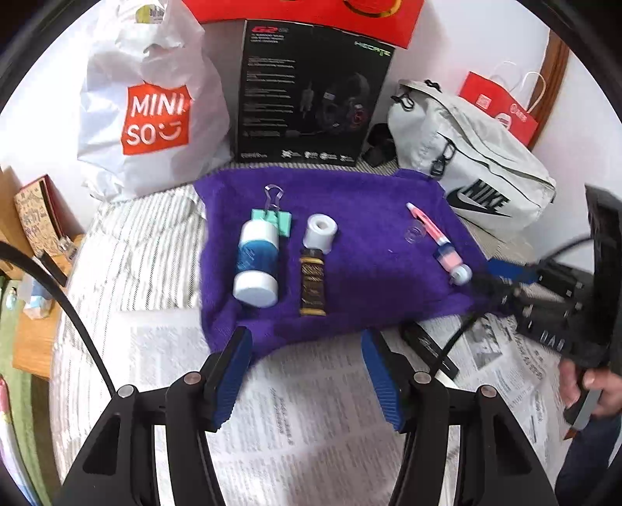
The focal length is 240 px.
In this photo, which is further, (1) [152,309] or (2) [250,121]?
(2) [250,121]

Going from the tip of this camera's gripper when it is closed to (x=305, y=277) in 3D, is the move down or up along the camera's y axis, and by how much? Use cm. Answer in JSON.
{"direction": "up", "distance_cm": 2.8}

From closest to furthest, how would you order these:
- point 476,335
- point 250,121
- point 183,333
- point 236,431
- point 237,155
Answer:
point 236,431
point 183,333
point 476,335
point 250,121
point 237,155

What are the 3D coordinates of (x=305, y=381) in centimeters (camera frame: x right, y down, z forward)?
(-0.1, 9.1, 18.1)

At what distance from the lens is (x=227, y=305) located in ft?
0.57

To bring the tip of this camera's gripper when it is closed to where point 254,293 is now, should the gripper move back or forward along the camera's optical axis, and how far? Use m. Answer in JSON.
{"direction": "forward", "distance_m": 0.057}

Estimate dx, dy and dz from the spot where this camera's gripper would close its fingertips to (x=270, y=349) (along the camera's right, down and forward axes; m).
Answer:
(-0.029, 0.029, 0.053)

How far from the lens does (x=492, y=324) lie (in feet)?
0.79

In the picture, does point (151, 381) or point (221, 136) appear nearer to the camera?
point (151, 381)

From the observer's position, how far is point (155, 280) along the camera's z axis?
210 mm

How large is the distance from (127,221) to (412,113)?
1.544 feet

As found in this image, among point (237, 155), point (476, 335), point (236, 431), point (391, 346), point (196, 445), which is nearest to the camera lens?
point (196, 445)

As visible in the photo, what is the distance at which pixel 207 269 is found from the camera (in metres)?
0.19

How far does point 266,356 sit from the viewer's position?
188 mm

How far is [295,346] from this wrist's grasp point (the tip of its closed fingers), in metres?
0.07

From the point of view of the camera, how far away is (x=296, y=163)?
36.9 cm

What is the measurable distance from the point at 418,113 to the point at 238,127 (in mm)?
292

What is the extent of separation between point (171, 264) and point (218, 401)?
0.20 meters

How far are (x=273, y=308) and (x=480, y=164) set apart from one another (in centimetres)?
39.3

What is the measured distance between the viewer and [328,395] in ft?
0.58

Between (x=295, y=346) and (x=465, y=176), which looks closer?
(x=295, y=346)

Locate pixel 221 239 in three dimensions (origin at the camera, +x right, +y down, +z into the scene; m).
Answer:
(-0.080, -0.029, 0.213)

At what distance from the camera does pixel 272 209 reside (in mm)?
286

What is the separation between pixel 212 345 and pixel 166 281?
0.373ft

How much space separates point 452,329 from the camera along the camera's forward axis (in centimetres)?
23.0

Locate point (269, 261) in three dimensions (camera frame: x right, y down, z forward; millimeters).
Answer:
(-32, -8, 203)

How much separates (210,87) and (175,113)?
0.05m
